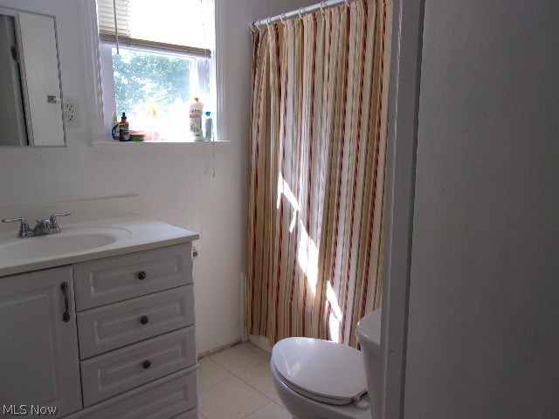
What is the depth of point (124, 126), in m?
1.928
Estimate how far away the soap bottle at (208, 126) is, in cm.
227.2
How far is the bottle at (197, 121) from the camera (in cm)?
221.9
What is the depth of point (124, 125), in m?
1.928
